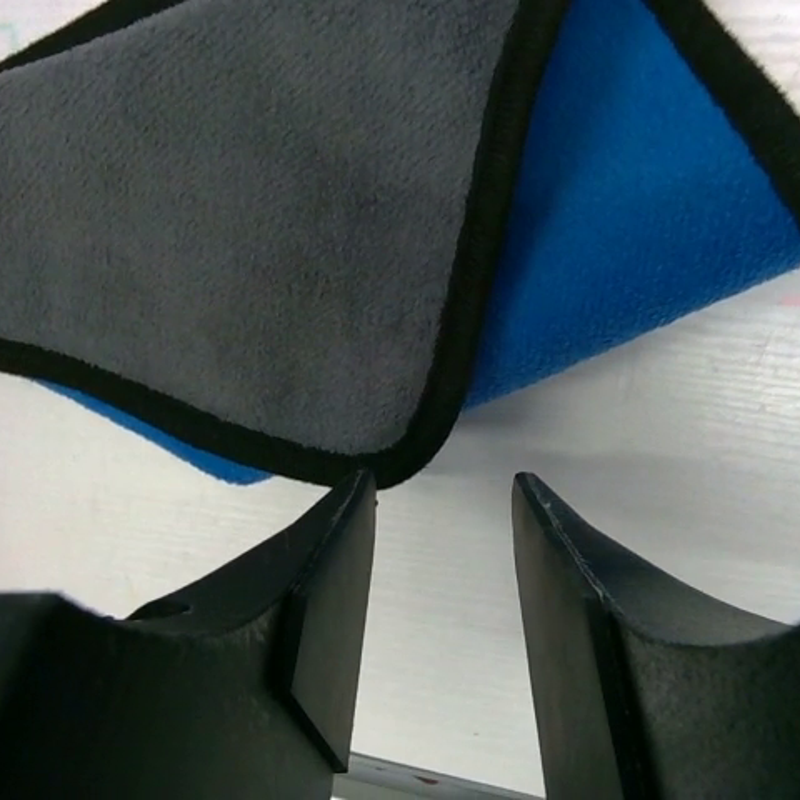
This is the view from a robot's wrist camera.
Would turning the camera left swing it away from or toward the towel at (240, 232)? toward
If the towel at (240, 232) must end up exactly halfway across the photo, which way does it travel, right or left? right
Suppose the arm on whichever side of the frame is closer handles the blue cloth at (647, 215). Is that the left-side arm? no
